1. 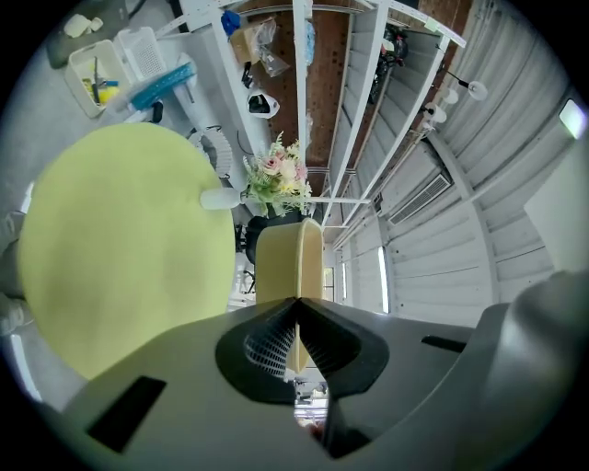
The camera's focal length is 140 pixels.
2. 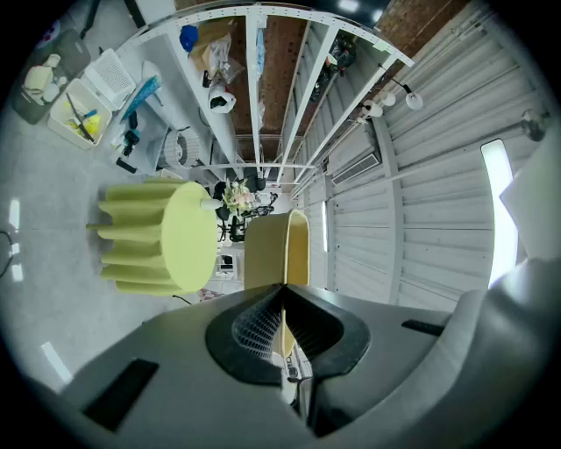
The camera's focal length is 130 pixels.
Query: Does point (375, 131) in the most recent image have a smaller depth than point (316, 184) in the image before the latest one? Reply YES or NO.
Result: YES
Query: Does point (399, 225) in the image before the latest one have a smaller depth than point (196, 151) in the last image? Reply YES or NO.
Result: NO
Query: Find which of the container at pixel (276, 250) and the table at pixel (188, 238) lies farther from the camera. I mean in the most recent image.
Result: the table
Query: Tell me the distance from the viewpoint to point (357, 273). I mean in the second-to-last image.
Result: 4.67 meters
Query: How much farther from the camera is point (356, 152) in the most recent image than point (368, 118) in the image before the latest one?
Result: 0.64 meters
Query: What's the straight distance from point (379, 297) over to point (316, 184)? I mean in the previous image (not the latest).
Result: 3.22 meters
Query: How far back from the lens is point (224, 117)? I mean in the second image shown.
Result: 1.41 meters
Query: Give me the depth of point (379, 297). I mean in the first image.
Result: 3.10 meters
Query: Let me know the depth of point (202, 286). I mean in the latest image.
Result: 0.70 meters
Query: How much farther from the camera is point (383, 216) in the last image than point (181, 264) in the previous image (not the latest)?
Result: 1.60 meters
